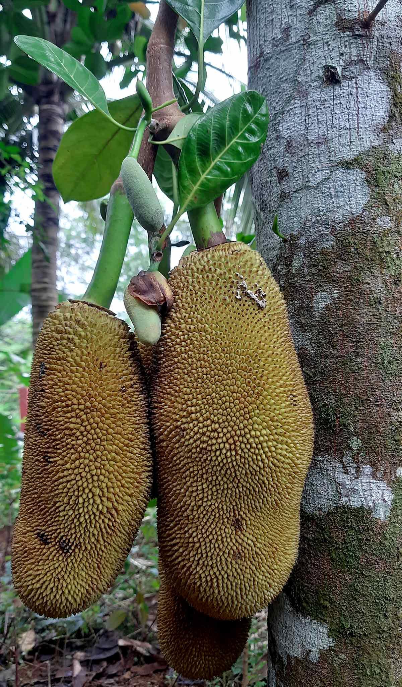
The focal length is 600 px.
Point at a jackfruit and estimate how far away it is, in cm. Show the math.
Location: (228, 435)
Edges: (225, 245), (231, 619)
Apparent size = √((231 − 225)² + (619 − 245)²) = 374 px
Actual size ≈ 37.2 cm
Depth = focal length × actual size ÷ apparent size = 600 × 37.2 ÷ 374 = 59.7 cm
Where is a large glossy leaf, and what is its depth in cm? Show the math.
Location: (221, 148)
Edges: (181, 207), (259, 93)
Apparent size = √((259 − 181)² + (207 − 93)²) = 138 px
Actual size ≈ 15.2 cm
Depth = focal length × actual size ÷ apparent size = 600 × 15.2 ÷ 138 = 66.1 cm
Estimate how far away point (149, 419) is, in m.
0.631
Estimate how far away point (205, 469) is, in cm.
58.4
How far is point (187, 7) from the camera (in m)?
0.703
